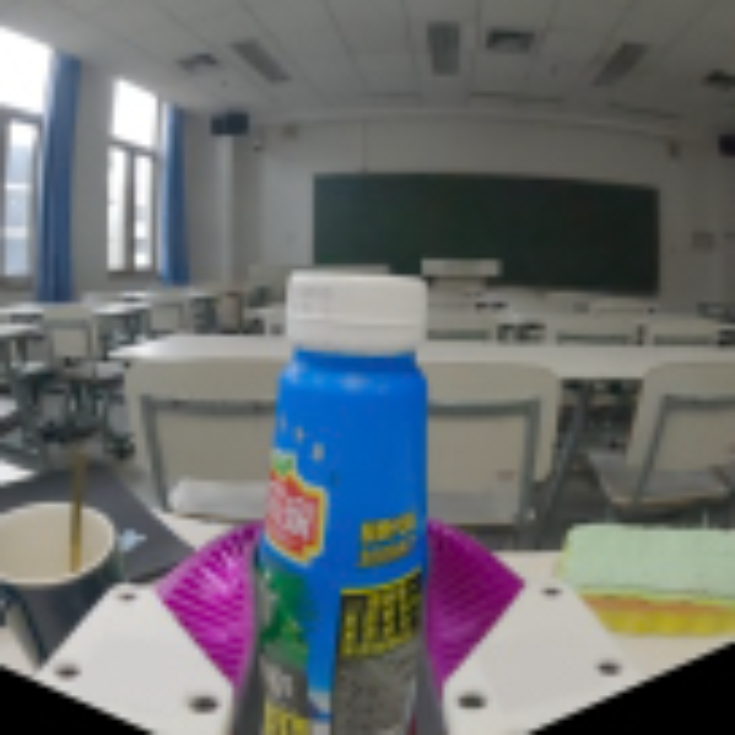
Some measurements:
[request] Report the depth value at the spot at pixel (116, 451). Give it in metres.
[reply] 2.52
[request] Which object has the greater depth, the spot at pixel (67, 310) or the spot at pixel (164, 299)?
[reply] spot at pixel (164, 299)
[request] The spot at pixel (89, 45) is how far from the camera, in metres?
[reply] 2.82
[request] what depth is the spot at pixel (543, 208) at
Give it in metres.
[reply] 5.43
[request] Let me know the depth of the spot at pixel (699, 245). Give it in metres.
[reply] 5.28
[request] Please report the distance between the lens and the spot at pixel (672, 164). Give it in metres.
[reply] 5.12
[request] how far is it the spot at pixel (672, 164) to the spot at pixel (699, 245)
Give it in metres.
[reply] 1.19
